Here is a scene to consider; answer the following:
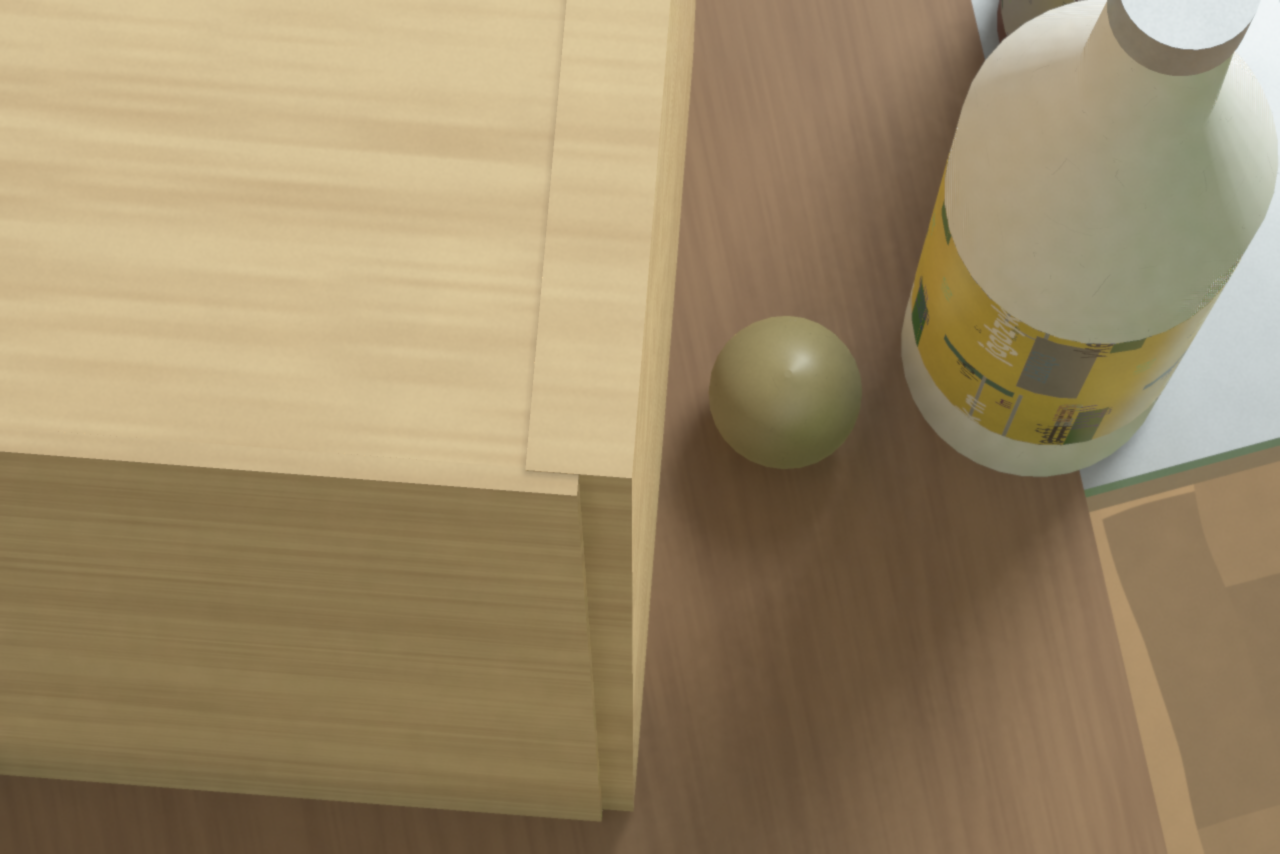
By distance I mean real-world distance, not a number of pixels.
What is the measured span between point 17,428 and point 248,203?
0.053 metres

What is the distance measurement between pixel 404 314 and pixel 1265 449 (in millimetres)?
490

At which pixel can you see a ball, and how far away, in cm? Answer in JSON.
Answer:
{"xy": [785, 392], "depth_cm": 99.1}

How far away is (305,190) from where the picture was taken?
23.64 inches

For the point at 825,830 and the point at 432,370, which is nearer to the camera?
the point at 432,370

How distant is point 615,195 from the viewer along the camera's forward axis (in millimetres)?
600

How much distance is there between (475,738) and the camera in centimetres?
86.8

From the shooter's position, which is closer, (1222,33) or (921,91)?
(1222,33)

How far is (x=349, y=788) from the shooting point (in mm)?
979

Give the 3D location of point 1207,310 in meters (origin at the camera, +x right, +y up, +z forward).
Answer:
(0.141, 0.029, 0.900)

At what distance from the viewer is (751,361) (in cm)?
99.6

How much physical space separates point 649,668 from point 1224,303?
0.196 m

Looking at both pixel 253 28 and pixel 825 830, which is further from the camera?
pixel 825 830

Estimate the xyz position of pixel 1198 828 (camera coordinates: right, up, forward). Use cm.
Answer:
(25.0, -18.0, 162.5)

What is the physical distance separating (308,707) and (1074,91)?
0.738 feet

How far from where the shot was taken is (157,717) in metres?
0.876

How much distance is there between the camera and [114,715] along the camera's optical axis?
0.878m

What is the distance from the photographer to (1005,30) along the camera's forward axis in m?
1.044
